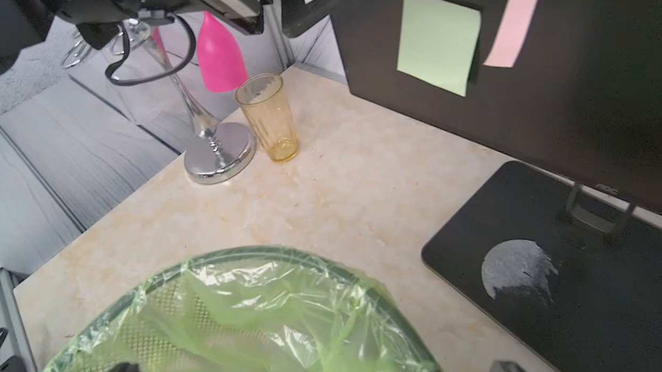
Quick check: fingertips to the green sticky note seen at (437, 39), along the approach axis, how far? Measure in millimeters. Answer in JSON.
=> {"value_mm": 258}
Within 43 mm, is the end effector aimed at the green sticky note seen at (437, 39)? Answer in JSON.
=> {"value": false}
